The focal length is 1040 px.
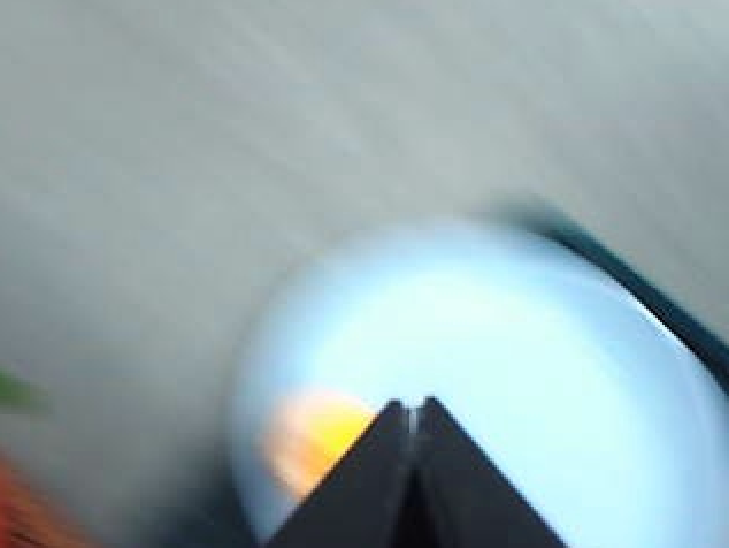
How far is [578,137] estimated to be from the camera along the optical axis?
0.590 metres

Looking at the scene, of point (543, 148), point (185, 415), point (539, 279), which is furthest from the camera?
point (543, 148)

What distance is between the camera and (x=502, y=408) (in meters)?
0.488

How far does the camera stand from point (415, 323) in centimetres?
51.4

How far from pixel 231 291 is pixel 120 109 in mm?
141

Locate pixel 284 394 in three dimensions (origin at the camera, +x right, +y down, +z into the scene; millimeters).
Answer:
(-37, 55, 492)

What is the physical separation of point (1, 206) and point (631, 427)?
1.096ft

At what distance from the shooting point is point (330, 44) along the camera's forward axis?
24.70 inches

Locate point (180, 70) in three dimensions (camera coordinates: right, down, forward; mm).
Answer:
(-108, -120, 610)

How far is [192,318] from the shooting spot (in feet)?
1.688

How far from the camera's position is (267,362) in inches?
19.76

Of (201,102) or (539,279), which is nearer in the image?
(539,279)

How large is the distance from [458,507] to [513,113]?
0.523m

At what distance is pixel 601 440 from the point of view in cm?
48.0

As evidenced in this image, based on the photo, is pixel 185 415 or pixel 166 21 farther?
pixel 166 21

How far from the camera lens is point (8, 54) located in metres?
0.613

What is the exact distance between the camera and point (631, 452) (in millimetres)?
477

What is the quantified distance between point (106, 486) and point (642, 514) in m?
0.231

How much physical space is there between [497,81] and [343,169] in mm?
116

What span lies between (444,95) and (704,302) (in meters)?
0.191

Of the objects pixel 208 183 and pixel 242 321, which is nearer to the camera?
pixel 242 321

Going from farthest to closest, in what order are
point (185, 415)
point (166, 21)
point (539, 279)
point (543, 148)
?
point (166, 21) > point (543, 148) > point (539, 279) > point (185, 415)

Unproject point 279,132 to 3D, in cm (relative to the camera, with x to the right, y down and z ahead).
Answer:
(-4.8, -8.0, 58.6)
